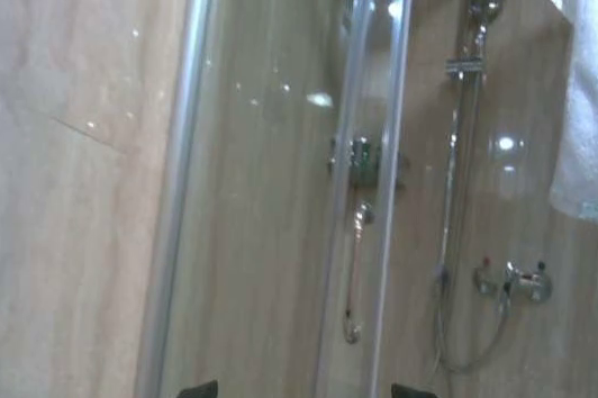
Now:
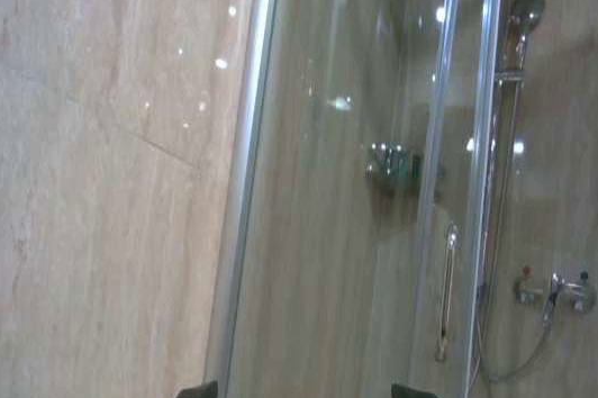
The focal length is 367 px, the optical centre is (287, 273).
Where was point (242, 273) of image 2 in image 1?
[177, 260]
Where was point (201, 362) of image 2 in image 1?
[135, 347]
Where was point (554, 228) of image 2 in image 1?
[513, 218]
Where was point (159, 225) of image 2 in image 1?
[81, 209]
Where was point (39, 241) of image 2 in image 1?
out of view
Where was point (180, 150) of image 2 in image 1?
[104, 134]
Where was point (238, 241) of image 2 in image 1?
[173, 227]
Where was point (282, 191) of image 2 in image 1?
[216, 177]
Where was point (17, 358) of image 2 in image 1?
out of view
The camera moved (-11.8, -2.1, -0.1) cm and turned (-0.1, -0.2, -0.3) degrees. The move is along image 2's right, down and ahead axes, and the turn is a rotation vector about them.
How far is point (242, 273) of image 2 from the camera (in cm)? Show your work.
In image 1: (177, 260)
Lens distortion: small
With the camera's turn undone = (177, 260) rotated by (0.1, 0.2, 0.3) degrees = (178, 259)
Shift in x = 178 - 242 = -64 px
Pixels from centre = 178 - 287 = -109 px
Depth = (focal length · move right - pixels from centre · move ahead) / shift = (367 · (-11.8) - (-109) · (-0.1)) / (-64) = (-4330.6 - 10.9) / (-64) = -4341.5 / (-64) = 67.8 cm
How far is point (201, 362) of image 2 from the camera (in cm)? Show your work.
In image 1: (135, 347)
Lens distortion: small, but non-square pixels can throw off triangulation
Estimated depth ≈ 66.7 cm
